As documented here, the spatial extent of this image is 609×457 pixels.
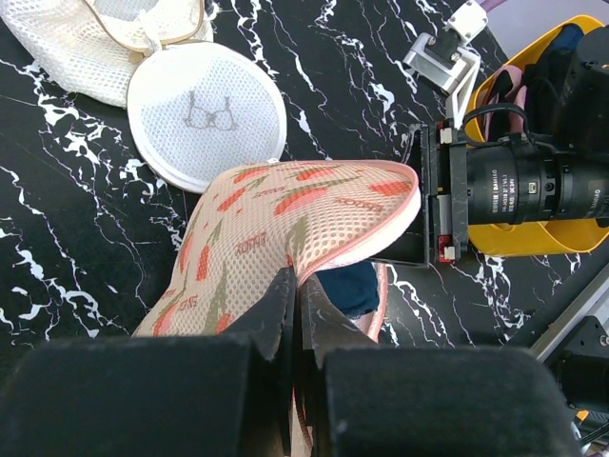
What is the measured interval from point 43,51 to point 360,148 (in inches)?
12.83

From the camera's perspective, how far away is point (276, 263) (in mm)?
151

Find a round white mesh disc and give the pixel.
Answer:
(205,114)

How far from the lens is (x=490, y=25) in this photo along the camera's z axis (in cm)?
59.9

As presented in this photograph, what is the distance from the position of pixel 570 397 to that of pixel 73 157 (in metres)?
0.605

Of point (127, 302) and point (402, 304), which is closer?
point (127, 302)

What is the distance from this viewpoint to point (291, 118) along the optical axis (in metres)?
0.428

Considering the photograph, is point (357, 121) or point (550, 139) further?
point (357, 121)

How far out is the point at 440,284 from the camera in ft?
1.463

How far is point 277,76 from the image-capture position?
0.434 meters

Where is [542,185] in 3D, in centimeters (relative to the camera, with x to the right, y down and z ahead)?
(15.3, -3.0, 23.7)

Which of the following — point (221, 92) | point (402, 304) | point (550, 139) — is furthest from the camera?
point (402, 304)

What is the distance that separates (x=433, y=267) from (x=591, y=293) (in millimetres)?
277

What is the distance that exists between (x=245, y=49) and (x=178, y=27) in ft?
0.268

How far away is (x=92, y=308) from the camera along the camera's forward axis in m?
0.319

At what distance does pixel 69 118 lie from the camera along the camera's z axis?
0.347 metres

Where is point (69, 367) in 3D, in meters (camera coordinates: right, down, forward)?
(-0.021, 0.012, 0.033)

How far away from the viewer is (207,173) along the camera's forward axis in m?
0.373
